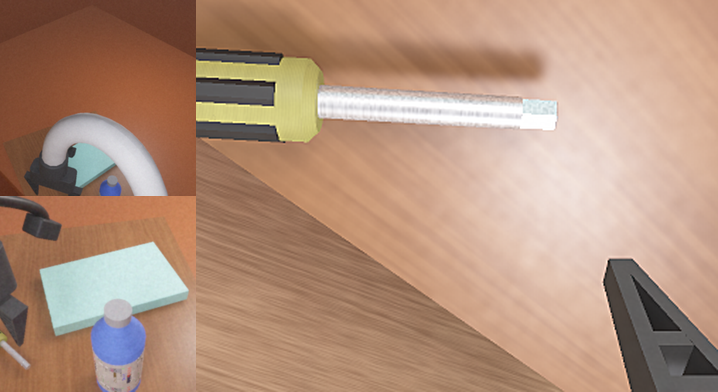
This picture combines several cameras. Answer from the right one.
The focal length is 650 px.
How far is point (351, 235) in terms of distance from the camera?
0.751 ft

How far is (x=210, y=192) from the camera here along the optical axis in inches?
21.72

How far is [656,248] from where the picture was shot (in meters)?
0.234

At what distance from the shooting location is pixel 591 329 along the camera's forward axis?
0.262 metres

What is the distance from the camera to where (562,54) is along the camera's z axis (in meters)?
0.186

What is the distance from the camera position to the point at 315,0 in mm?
175

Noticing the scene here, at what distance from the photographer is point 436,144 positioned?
0.205 m
